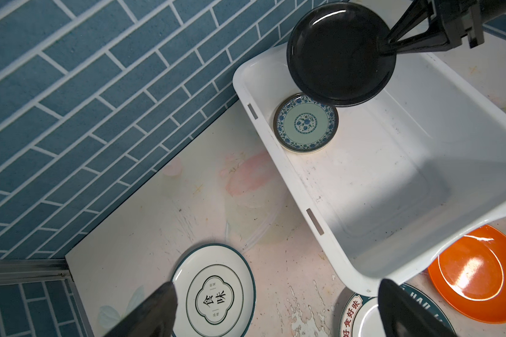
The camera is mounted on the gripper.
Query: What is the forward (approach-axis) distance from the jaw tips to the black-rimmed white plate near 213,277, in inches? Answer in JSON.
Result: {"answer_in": 8.8}
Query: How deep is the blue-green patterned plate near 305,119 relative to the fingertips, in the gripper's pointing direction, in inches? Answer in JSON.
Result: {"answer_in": 16.7}
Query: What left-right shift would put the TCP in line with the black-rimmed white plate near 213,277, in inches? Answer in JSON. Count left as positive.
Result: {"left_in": 4.8}
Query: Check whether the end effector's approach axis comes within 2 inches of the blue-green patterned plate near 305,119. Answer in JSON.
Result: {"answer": false}
